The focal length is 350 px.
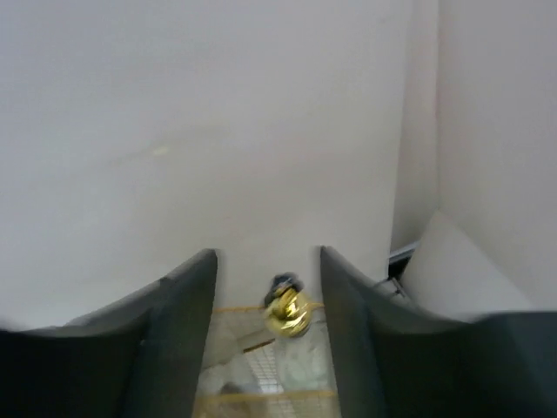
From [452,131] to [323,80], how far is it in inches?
7.09

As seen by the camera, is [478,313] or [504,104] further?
[478,313]

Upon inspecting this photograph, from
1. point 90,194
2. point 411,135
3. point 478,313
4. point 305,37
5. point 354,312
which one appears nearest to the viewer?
point 354,312

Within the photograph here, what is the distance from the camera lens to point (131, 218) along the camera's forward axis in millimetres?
365

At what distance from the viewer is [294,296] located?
0.252m

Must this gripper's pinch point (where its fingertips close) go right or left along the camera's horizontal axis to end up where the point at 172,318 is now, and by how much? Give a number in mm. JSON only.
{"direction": "left", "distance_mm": 21}

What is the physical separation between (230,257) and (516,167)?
335 millimetres

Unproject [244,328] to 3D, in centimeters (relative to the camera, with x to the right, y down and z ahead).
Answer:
(-5.4, 17.9, 52.5)

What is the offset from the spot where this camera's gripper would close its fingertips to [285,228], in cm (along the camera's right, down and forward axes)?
(1.1, 0.3, 29.5)

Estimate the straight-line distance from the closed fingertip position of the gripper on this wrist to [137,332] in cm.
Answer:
8.6

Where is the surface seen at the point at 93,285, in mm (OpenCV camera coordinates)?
(-222, 88, 406)

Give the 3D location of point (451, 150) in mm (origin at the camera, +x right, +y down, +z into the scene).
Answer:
(212, -76, 424)

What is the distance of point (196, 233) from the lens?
40.6 centimetres

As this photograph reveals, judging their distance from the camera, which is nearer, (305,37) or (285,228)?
(305,37)

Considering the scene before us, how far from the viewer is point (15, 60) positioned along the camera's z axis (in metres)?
0.250

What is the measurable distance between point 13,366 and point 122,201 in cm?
33.7

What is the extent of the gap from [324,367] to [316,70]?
27.3 cm

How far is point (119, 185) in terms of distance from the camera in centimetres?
33.7

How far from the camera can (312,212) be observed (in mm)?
442

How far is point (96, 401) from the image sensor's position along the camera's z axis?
5.6 cm

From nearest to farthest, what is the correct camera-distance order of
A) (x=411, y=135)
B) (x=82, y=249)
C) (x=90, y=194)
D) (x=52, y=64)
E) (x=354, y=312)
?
(x=354, y=312) → (x=52, y=64) → (x=90, y=194) → (x=82, y=249) → (x=411, y=135)

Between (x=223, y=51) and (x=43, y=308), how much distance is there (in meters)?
0.363

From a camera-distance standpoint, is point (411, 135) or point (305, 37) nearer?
point (305, 37)

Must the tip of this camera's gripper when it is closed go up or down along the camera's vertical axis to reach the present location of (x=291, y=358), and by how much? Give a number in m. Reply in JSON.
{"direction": "down", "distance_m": 0.104}

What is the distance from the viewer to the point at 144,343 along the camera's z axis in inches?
2.67

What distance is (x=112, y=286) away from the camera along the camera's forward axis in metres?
0.418

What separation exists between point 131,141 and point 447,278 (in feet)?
1.543
